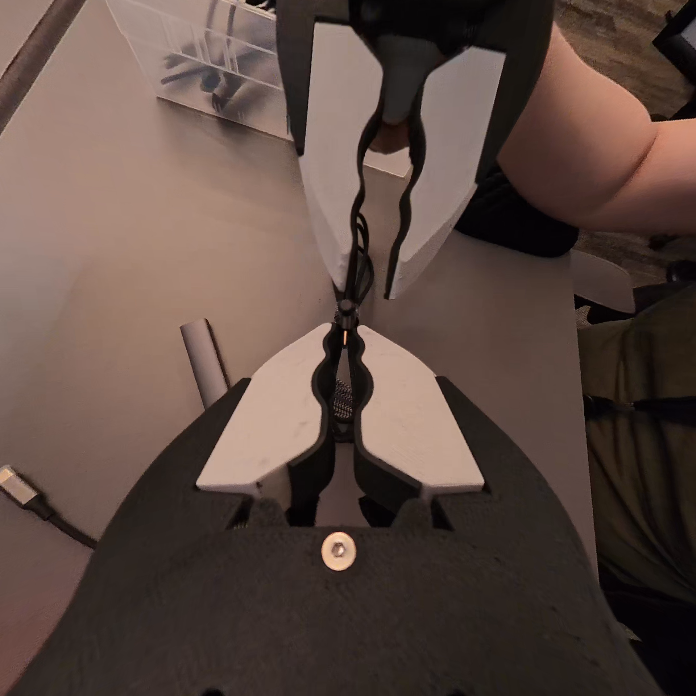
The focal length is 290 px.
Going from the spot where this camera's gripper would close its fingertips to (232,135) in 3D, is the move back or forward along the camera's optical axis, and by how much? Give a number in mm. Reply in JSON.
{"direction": "forward", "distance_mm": 154}

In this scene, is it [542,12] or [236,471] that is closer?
[236,471]

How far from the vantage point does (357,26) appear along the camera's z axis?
0.356 ft

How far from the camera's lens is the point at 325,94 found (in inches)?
4.21

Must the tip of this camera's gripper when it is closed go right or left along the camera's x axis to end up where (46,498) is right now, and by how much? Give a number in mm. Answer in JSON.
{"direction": "left", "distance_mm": 201}

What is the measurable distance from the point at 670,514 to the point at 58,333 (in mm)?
559

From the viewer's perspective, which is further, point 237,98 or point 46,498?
point 237,98

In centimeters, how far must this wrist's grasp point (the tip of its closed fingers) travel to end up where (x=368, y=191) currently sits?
23.5

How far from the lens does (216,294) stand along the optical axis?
0.253 m

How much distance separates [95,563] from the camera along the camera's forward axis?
52 mm

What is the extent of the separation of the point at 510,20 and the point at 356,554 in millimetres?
165

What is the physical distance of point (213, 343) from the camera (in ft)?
0.778

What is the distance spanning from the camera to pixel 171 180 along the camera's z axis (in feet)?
0.891

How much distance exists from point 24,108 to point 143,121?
94mm

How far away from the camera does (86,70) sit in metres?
0.283

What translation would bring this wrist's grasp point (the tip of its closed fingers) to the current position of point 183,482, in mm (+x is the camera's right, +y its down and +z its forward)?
(-36, 39, -79)

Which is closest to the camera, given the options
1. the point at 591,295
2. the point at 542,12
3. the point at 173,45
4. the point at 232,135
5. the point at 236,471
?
the point at 236,471

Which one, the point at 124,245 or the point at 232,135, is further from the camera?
the point at 232,135

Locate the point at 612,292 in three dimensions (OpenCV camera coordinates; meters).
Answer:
(0.454, -0.096, 0.502)

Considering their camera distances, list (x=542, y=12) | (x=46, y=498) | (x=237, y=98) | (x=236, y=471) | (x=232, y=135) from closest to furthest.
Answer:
1. (x=236, y=471)
2. (x=542, y=12)
3. (x=46, y=498)
4. (x=237, y=98)
5. (x=232, y=135)

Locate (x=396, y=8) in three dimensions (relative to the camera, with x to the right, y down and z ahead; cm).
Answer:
(1.7, -11.8, 10.2)

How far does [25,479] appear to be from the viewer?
195mm

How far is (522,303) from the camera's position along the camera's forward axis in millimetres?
318

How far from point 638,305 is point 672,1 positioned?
11.344 feet

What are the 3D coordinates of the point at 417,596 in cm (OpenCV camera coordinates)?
(1.1, 3.8, 4.5)

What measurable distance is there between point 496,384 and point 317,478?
263 millimetres

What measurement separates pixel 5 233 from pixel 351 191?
298 mm
